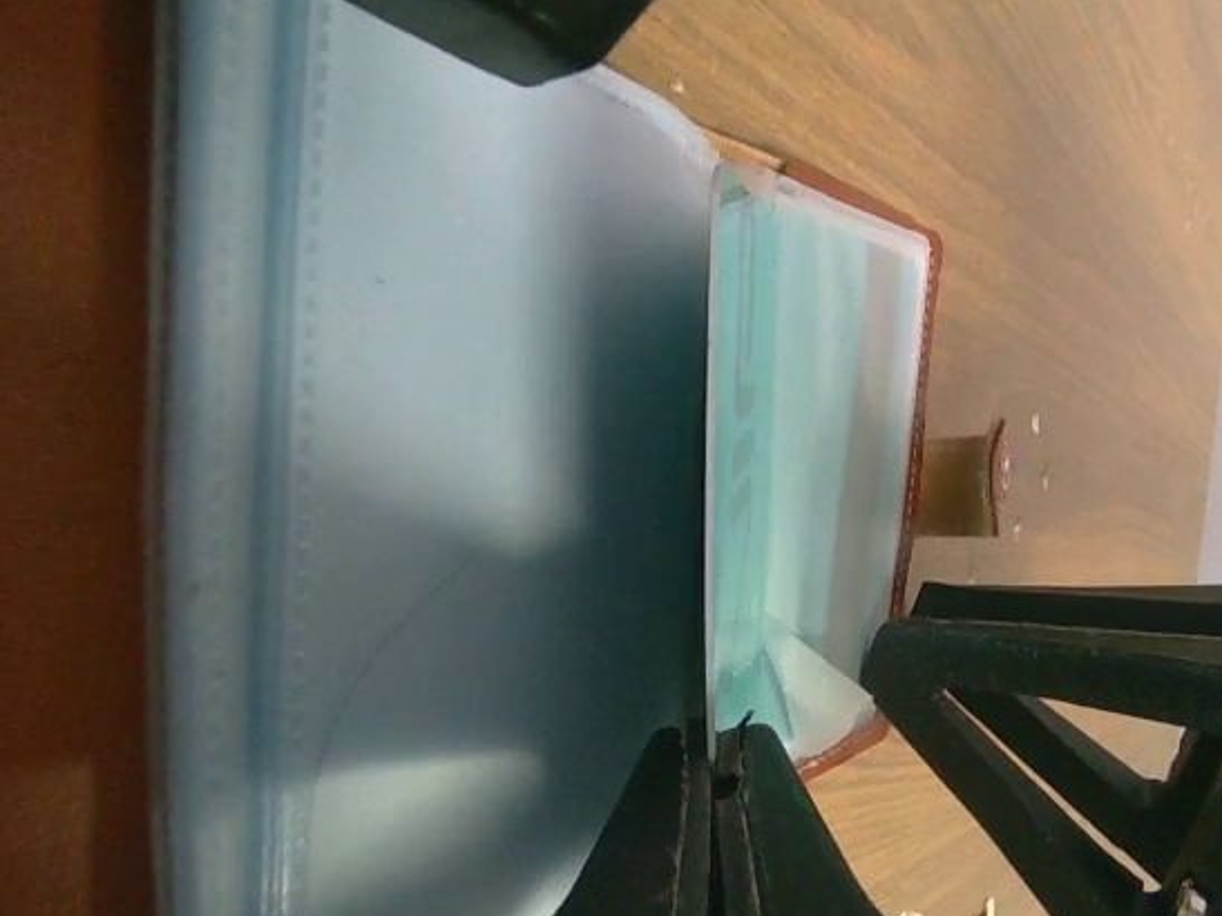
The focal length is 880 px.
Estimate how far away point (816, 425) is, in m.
0.144
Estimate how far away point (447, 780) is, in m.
0.098
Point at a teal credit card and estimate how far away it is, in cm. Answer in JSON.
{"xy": [816, 282], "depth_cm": 14.0}
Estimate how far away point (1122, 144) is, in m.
0.299
